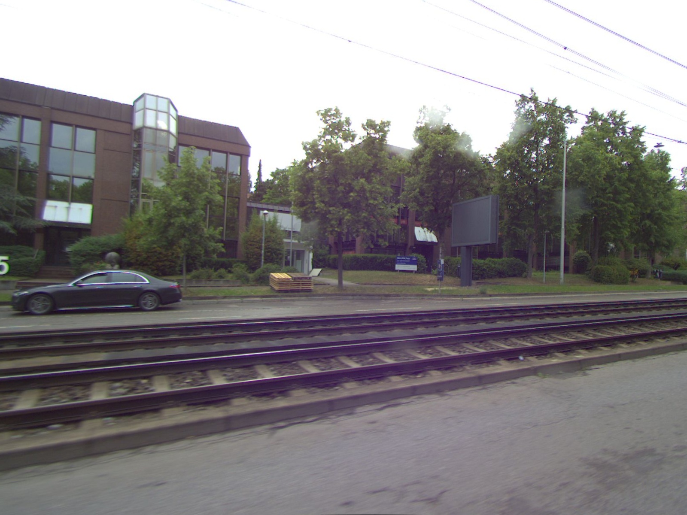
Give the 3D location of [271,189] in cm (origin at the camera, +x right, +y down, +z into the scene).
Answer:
(-779, -716, 4685)

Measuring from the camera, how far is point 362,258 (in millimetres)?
34909

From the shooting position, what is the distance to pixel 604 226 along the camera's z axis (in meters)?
35.6

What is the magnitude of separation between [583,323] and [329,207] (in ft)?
45.3

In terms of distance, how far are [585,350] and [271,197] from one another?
1642 inches

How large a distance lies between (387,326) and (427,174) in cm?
2131

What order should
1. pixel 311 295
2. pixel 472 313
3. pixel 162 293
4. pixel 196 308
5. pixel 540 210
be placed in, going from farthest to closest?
pixel 540 210, pixel 311 295, pixel 162 293, pixel 196 308, pixel 472 313

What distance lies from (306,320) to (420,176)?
20535 mm

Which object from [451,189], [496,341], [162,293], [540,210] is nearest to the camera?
[496,341]

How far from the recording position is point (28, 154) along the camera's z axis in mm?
27509

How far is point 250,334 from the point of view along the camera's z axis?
828 cm

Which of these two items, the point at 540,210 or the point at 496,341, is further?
the point at 540,210

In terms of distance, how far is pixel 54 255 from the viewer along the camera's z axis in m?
28.8

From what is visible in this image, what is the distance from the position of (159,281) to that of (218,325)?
819cm

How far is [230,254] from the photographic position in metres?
31.2

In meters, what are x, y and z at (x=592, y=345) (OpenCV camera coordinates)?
(4.58, 1.56, 7.47)

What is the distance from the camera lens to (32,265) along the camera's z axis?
82.0ft

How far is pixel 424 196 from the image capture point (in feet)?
92.2

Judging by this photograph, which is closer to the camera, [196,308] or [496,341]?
[496,341]

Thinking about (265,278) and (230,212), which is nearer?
(265,278)

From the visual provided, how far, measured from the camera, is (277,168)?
4631cm

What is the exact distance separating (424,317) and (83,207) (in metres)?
26.4

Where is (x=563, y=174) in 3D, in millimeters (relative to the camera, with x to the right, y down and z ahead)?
(17362, -6277, 32304)
